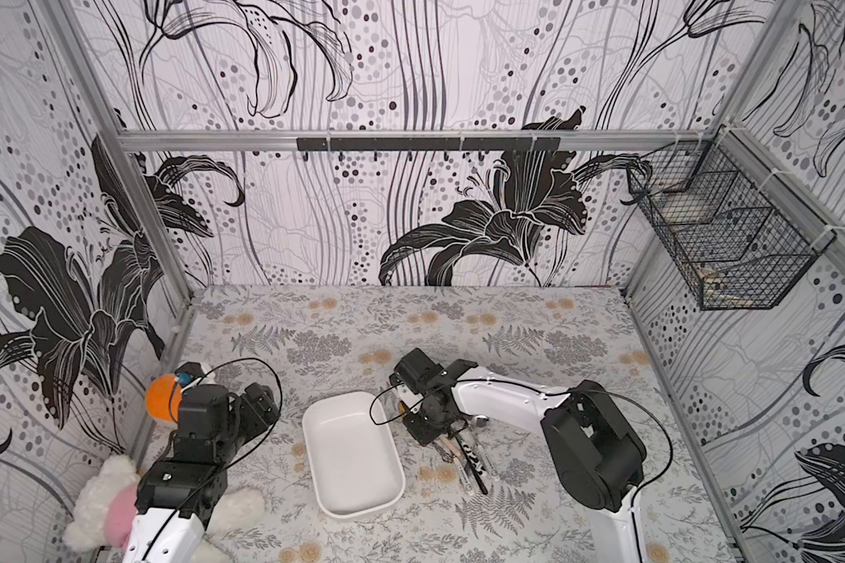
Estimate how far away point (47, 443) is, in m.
0.784
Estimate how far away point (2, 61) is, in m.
0.674
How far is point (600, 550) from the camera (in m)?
0.622
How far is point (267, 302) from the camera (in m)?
1.219
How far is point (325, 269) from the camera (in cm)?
122.3
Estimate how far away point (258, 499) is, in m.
0.854
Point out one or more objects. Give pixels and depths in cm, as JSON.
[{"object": "black handled spoon", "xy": [482, 485], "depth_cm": 90.0}, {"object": "white rectangular storage box", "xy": [355, 455], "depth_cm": 94.0}, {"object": "black wire basket", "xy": [725, 220], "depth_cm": 91.1}, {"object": "black bar on rail", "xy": [304, 144], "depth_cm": 92.3}, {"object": "white pink plush toy", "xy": [109, 501], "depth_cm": 78.5}]
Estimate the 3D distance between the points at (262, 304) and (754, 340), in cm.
106.2
